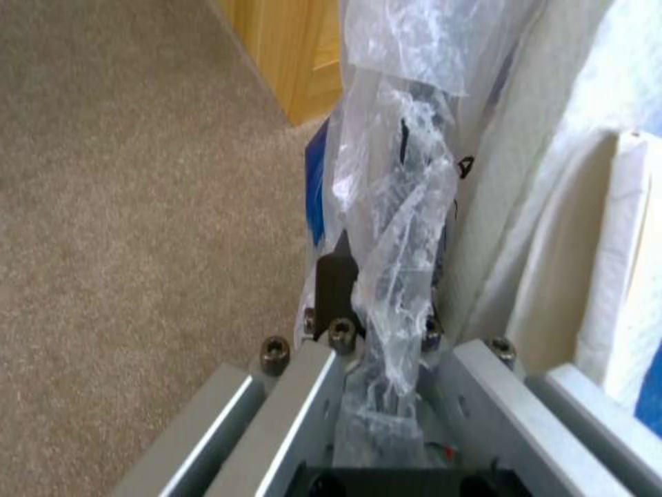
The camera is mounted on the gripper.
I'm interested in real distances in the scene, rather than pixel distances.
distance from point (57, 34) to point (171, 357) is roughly 17.1 inches
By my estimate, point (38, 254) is 15.9 inches from the camera.
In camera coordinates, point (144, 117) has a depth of 20.2 inches.
